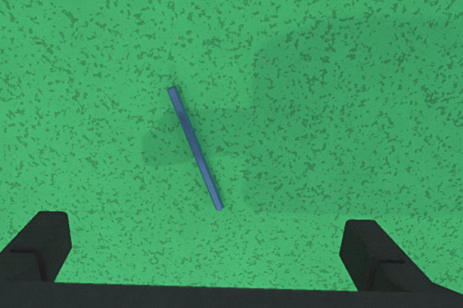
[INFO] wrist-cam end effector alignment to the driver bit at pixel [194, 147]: left: 0 cm, then up: 1 cm
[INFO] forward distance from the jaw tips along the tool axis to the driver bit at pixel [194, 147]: 4 cm
